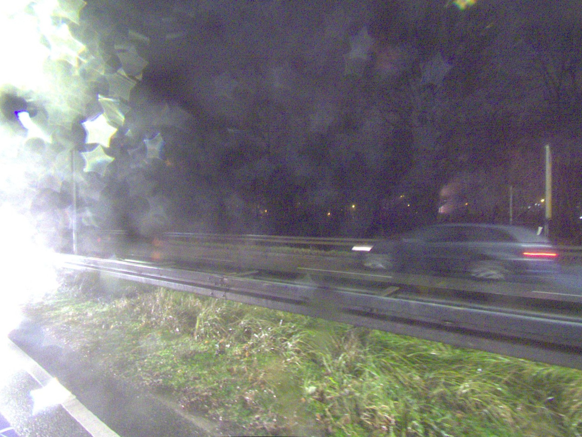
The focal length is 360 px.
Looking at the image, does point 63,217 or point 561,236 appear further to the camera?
point 63,217

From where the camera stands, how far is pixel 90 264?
6.80 metres

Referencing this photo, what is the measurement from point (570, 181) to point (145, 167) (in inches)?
2308

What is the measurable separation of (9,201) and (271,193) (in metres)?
54.0

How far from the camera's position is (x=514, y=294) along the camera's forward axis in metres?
8.95

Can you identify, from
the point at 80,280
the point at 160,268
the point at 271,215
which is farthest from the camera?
the point at 271,215

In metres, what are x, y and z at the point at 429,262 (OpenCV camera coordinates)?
(3.69, 1.14, 10.10)

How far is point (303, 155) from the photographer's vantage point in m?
35.1

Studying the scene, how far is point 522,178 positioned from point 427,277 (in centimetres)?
572

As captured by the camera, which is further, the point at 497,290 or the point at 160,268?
the point at 497,290

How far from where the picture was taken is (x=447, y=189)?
1986 centimetres

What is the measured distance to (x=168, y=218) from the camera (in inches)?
1303

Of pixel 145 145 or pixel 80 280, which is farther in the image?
pixel 145 145

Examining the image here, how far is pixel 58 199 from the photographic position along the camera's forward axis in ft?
159

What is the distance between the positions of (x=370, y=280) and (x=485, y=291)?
9.52 feet

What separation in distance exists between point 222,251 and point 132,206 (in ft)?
62.5

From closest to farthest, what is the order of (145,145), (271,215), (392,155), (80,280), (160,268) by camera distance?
(160,268), (80,280), (392,155), (271,215), (145,145)

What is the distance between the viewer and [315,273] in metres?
10.1

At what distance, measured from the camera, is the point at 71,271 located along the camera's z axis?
25.4 ft

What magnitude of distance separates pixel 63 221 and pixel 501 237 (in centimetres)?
5372

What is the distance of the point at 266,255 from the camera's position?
16988 mm

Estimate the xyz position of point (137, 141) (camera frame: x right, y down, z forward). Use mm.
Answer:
(-26502, -13003, 60829)

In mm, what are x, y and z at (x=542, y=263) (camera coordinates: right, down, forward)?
(5676, 985, 8710)
